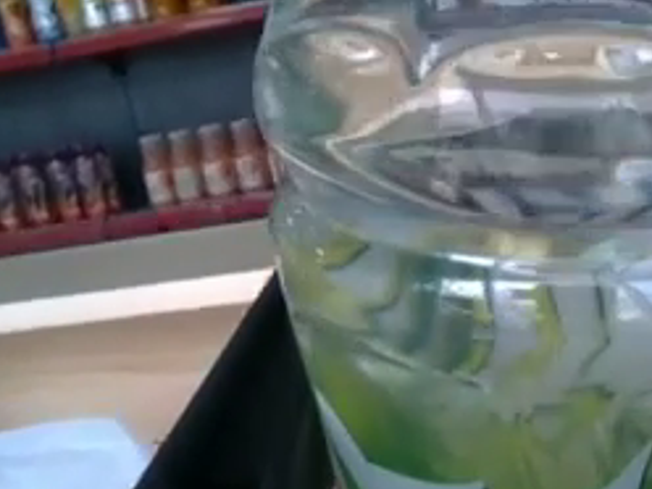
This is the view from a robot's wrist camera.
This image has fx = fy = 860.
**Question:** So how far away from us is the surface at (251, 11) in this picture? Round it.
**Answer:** 1.8 metres

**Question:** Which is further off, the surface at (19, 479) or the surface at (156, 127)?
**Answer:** the surface at (156, 127)

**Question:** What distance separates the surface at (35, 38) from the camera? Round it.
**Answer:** 1.9 metres

